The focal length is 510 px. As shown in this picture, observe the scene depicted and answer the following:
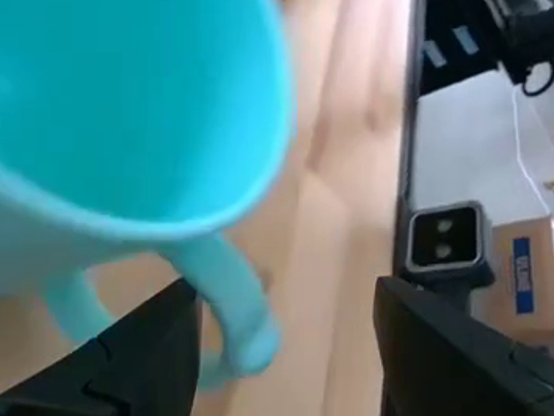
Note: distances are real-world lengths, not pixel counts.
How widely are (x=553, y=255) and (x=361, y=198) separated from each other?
2.939 meters

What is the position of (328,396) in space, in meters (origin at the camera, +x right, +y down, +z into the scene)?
(0.025, 0.092, 0.247)

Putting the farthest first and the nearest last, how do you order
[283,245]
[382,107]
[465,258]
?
[382,107], [465,258], [283,245]

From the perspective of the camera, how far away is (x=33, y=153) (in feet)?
0.493

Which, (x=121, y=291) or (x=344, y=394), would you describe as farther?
(x=344, y=394)

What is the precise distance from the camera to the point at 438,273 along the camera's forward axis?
31.5cm

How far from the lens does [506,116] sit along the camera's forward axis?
11.926 ft

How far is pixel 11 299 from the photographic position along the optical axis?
144 mm

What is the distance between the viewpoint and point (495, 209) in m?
3.063

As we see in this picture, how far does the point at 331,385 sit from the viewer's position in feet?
0.825

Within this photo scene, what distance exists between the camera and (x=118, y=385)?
62 mm

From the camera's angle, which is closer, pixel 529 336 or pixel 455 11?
pixel 455 11

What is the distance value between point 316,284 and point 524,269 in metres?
2.986

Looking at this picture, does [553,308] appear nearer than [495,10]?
No

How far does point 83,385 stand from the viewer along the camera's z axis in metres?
0.062

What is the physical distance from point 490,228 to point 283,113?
24.7 centimetres

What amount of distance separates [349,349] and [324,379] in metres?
0.027

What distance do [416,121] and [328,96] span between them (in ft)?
0.422

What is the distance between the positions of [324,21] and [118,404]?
317 millimetres

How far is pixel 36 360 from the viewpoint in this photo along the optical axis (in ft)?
0.480

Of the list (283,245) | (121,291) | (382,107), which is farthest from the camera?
(382,107)

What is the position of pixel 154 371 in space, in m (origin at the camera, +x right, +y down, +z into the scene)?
(-0.018, 0.023, 0.071)

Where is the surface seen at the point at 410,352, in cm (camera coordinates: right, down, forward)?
(2.2, 2.4, 8.7)
